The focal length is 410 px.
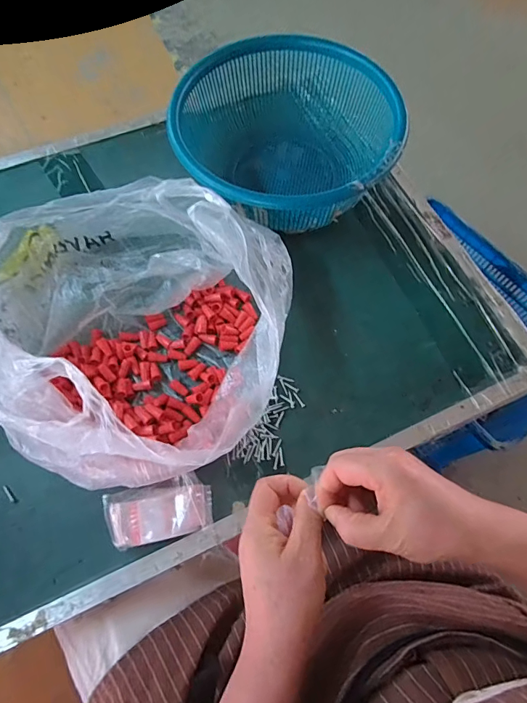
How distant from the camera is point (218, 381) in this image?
0.468 metres

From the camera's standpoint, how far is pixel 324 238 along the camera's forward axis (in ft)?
1.784

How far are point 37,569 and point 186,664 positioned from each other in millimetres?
172

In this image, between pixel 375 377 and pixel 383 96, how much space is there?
363 millimetres

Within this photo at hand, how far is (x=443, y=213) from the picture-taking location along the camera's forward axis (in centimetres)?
109.7

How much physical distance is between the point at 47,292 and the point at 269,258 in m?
0.250

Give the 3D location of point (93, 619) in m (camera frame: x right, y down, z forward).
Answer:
(-0.174, 0.274, 0.418)

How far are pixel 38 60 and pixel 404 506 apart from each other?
2374 millimetres

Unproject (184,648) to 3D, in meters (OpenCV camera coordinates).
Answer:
(-0.075, 0.283, 0.389)

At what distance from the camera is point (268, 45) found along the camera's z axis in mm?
546

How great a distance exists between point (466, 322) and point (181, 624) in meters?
0.465

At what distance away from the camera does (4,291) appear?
1.445 ft

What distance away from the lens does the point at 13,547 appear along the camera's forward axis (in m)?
0.413

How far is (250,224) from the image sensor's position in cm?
47.1

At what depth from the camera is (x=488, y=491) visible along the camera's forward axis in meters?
1.185

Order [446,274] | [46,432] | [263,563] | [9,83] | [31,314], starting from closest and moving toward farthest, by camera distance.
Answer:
[263,563]
[46,432]
[31,314]
[446,274]
[9,83]

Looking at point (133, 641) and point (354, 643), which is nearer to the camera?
point (354, 643)

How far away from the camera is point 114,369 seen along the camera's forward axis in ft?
1.530

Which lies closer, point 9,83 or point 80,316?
point 80,316

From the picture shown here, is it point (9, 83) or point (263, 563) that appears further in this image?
point (9, 83)

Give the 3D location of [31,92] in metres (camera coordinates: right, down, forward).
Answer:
(-1.023, -1.141, 1.803)

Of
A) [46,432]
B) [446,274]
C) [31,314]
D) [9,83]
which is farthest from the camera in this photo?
[9,83]

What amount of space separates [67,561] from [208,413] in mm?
199
